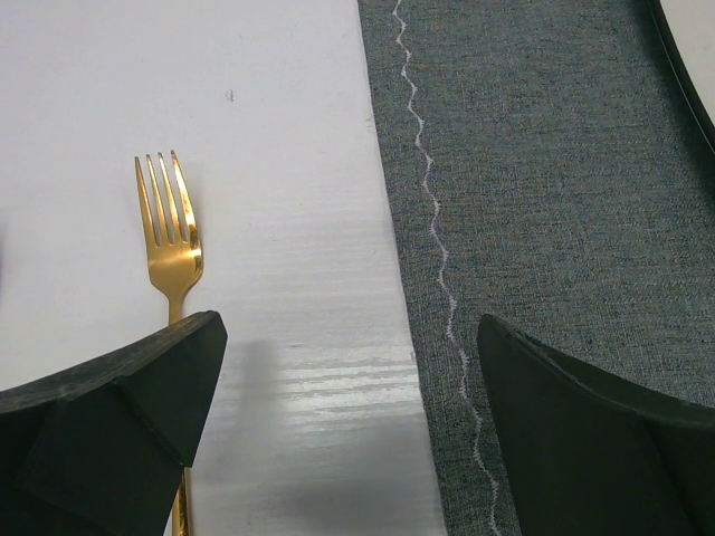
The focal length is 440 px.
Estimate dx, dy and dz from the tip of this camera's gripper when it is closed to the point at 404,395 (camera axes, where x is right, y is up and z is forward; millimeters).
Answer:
(21, -32, 20)

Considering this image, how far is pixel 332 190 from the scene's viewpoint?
0.662 ft

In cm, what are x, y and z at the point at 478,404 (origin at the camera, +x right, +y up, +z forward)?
(4.5, -5.1, 16.7)

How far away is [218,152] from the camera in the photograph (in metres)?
0.211

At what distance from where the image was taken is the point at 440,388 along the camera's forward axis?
0.558 feet

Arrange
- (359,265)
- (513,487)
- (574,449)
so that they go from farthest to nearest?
(359,265), (513,487), (574,449)

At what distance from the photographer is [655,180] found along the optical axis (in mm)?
197

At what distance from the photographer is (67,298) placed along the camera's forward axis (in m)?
0.188

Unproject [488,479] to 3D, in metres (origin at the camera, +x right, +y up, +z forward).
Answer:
(0.046, -0.076, 0.159)

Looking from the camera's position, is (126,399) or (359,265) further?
(359,265)

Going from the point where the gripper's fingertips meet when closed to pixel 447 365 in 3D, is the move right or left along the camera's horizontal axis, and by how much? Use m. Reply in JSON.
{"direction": "right", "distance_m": 0.038}

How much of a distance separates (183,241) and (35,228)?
0.075 m

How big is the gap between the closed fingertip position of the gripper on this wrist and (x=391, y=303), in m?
0.037

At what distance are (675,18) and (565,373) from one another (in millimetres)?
226

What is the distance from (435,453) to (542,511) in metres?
0.069

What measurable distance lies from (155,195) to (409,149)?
4.65 inches

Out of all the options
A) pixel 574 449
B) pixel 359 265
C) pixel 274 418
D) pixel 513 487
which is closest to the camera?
pixel 574 449

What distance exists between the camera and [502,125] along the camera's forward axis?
210mm

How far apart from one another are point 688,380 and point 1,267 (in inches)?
11.55

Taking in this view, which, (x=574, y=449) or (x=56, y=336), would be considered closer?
(x=574, y=449)

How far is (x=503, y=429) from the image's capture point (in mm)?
123

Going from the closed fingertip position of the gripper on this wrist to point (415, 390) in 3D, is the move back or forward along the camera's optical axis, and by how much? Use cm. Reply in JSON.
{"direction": "forward", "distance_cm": 2.1}

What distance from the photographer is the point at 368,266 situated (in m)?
0.189

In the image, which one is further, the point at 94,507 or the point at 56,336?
the point at 56,336

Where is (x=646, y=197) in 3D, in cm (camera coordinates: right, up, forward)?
(12.8, 3.4, 19.4)

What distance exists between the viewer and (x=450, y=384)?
0.170 metres

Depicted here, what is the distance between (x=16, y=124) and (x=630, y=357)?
0.309 meters
